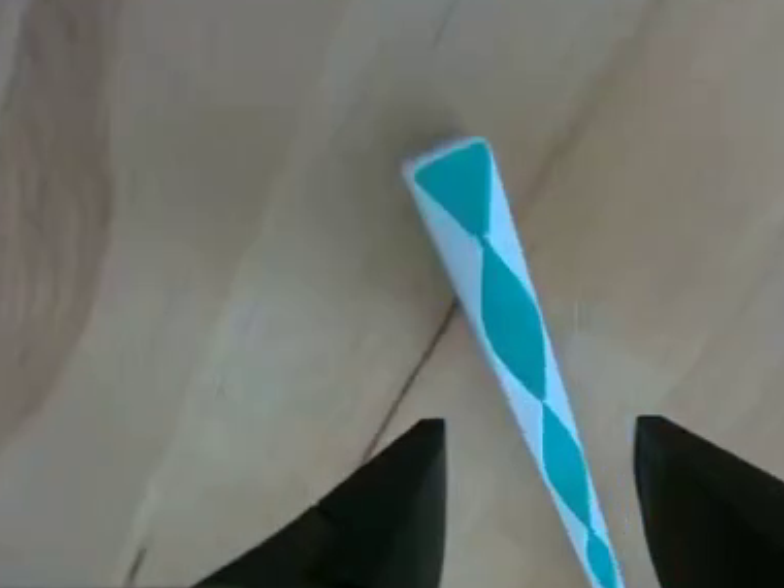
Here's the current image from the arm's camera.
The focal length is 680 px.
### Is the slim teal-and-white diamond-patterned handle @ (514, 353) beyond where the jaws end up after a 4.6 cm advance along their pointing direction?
No

